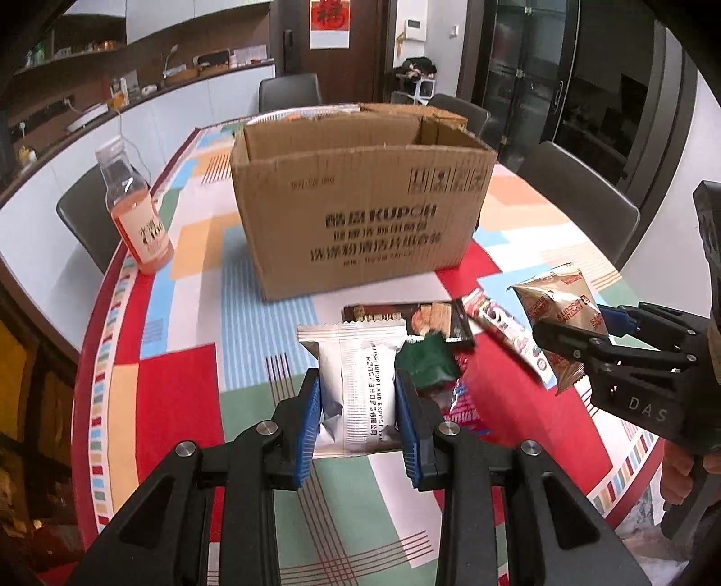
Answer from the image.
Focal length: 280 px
Please identify which of the open cardboard box located at (361,212) and the point at (357,296) is nearest the camera.
the open cardboard box located at (361,212)
In this picture, how far from the camera is the point at (526,124), in m? No need to be exact.
1.17 metres
From the camera, how far is the point at (345,90), in m? No need to be exact.
1.90 metres
Which sits in front relative to the camera, the point at (326,519) or the point at (198,372)?
the point at (326,519)
How far off is the point at (495,211) from whoever took this picture, in m? No need to be exact.
0.42 metres
How far does the camera sit from the point at (559,438), in m? No need to be exact.
0.19 metres
Kindly provide the distance between the open cardboard box located at (361,212) and the point at (526,124). In m, please. No need to be exact.
1.73 metres
